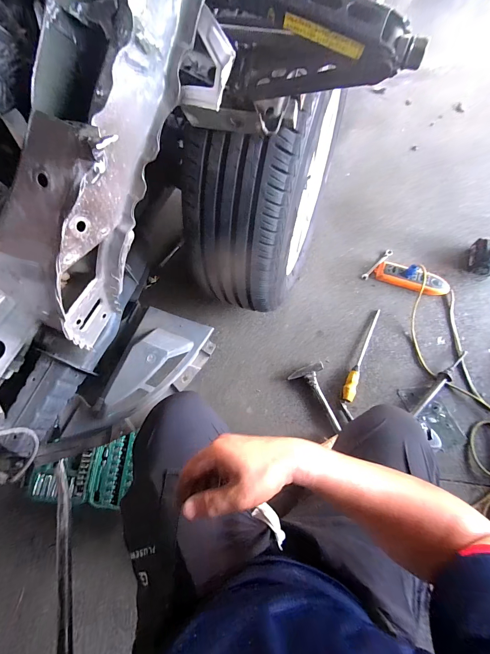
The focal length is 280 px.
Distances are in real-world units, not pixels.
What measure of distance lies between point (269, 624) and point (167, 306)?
0.91m

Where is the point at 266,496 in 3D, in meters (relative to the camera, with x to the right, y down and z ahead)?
(0.023, 0.186, 0.305)

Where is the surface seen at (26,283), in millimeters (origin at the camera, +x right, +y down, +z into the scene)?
(-286, -57, 365)

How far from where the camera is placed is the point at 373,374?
849 mm

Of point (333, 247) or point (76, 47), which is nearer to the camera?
point (76, 47)

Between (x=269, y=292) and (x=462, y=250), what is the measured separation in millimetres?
816

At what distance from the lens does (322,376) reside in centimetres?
87.5

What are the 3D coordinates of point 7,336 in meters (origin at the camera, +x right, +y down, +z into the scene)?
(-0.368, 0.014, 0.429)

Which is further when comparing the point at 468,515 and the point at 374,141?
the point at 374,141

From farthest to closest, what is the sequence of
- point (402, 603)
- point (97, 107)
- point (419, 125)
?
1. point (419, 125)
2. point (402, 603)
3. point (97, 107)

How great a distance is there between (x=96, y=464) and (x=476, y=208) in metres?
1.50

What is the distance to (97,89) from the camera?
0.24 m

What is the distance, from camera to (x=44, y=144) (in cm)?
26.9

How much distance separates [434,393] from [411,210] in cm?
68.5

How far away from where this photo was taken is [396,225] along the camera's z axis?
1.02 m

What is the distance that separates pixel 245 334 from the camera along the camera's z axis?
93.2 cm

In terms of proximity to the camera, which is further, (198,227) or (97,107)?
(198,227)

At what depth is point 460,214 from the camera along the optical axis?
97.4 cm

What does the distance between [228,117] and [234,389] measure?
69.5cm

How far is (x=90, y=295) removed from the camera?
45.2 cm

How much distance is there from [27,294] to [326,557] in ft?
1.84

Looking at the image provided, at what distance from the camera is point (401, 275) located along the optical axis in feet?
3.02

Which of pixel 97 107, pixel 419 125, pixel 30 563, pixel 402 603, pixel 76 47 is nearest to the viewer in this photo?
pixel 97 107
